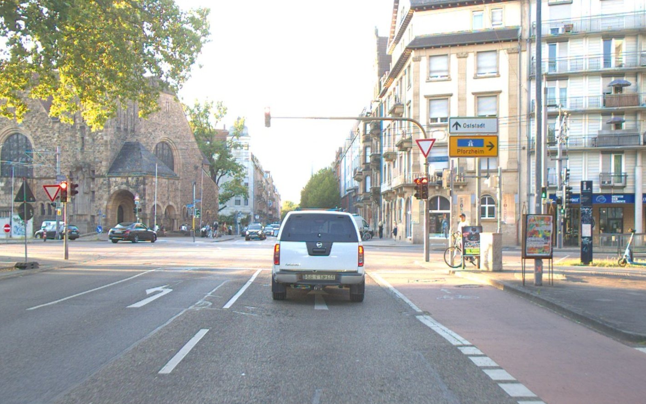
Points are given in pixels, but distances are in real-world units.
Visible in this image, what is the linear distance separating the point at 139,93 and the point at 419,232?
3318cm

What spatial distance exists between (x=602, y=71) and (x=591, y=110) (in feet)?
9.24

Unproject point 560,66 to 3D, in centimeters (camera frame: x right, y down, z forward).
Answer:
(1826, -990, 5677)

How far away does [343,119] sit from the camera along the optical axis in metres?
30.2

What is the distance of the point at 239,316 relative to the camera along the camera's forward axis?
1203 cm

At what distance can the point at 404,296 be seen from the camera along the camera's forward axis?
16148 millimetres

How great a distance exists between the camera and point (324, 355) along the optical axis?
8.45 m

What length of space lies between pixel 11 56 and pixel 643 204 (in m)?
46.7

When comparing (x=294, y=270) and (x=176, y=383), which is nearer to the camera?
(x=176, y=383)

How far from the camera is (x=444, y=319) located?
12214mm

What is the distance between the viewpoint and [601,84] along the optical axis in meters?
55.7

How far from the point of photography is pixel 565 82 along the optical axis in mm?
56599

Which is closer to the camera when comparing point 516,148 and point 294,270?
point 294,270

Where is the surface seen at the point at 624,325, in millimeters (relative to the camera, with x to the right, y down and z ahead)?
(4266, 1667, 10345)

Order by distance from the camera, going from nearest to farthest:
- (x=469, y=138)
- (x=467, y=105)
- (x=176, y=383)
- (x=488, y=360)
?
(x=176, y=383) → (x=488, y=360) → (x=469, y=138) → (x=467, y=105)

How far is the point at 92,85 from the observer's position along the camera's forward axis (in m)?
32.2

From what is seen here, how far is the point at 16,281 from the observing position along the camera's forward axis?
833 inches

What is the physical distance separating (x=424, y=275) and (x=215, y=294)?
7.69 metres

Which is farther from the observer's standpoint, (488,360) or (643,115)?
(643,115)

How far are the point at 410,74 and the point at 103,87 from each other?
35.3m

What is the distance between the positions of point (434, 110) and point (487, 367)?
5381cm

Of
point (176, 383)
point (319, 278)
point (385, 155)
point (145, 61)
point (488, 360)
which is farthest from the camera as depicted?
point (385, 155)

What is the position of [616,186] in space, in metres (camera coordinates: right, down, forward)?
(22.06, -1.11, 55.17)
